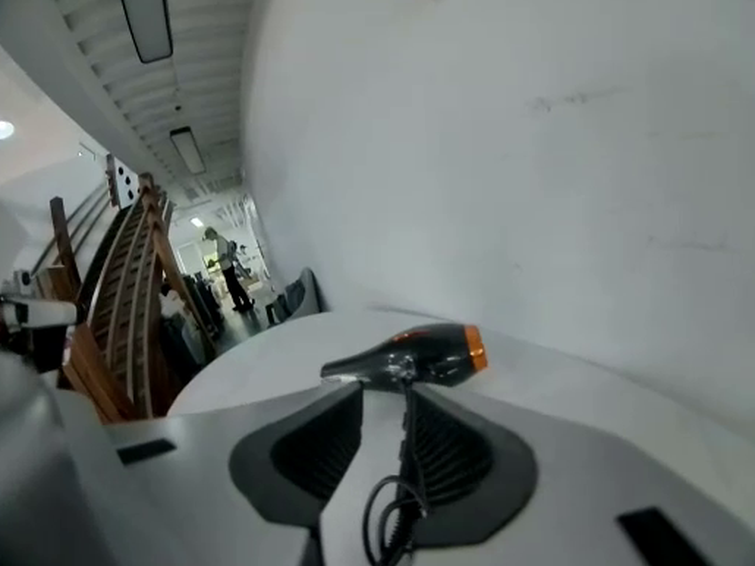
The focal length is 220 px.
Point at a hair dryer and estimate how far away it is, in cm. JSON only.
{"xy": [444, 352], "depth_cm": 24.3}
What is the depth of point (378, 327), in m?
0.49
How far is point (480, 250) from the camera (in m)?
0.32
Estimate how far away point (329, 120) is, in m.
0.52
